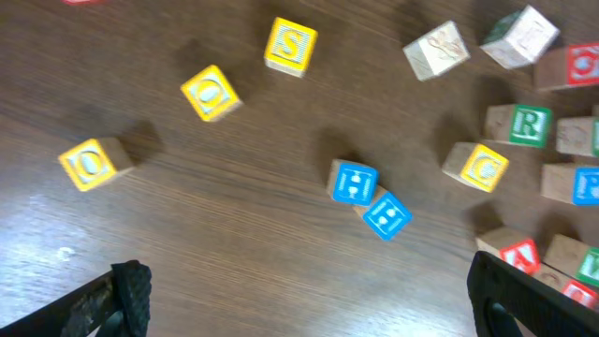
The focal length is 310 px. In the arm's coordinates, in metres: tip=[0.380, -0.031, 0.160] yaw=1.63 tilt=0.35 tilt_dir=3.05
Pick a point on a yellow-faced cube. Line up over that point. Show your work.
Yellow-faced cube: pixel (292, 40)
Where the gripper would land: (288, 186)
Error right in the image ≈ 0.002 m
Error up in the image ≈ 0.113 m
Image right, in the arm's axes = (cos(yaw), sin(yaw)) = (cos(1.63), sin(1.63)) = (-0.059, 0.998)
Image up, in the arm's axes = (-sin(yaw), cos(yaw)) = (-0.998, -0.059)
Move = error right × image right + error up × image up = 0.002 × (-0.059, 0.998) + 0.113 × (-0.998, -0.059) = (-0.113, -0.005) m
New position = tip + move = (0.380, -0.031) + (-0.113, -0.005) = (0.267, -0.036) m
Length of the move = √((-0.113)² + (-0.005)²) = 0.113 m
Lined up before the move (within 0.02 m)? 0.113 ≥ 0.02, so no
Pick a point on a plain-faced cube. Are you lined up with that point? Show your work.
Plain-faced cube: pixel (520, 37)
Where the gripper would land: (288, 186)
Error right in the image ≈ 0.176 m
Error up in the image ≈ 0.121 m
Image right, in the arm's axes = (cos(yaw), sin(yaw)) = (cos(1.63), sin(1.63)) = (-0.059, 0.998)
Image up, in the arm's axes = (-sin(yaw), cos(yaw)) = (-0.998, -0.059)
Move = error right × image right + error up × image up = 0.176 × (-0.059, 0.998) + 0.121 × (-0.998, -0.059) = (-0.131, 0.169) m
New position = tip + move = (0.380, -0.031) + (-0.131, 0.169) = (0.249, 0.138) m
Length of the move = √((-0.131)² + 0.169²) = 0.214 m
Lined up (within 0.02 m)? 0.214 ≥ 0.02, so no
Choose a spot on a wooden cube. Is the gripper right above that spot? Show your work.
Wooden cube: pixel (96, 162)
Where the gripper would land: (288, 186)
Error right in the image ≈ -0.142 m
Error up in the image ≈ 0.023 m
Image right, in the arm's axes = (cos(yaw), sin(yaw)) = (cos(1.63), sin(1.63)) = (-0.059, 0.998)
Image up, in the arm's axes = (-sin(yaw), cos(yaw)) = (-0.998, -0.059)
Move = error right × image right + error up × image up = -0.142 × (-0.059, 0.998) + 0.023 × (-0.998, -0.059) = (-0.015, -0.143) m
New position = tip + move = (0.380, -0.031) + (-0.015, -0.143) = (0.365, -0.174) m
Length of the move = √((-0.015)² + (-0.143)²) = 0.144 m
Lined up (within 0.02 m)? 0.144 ≥ 0.02, so no
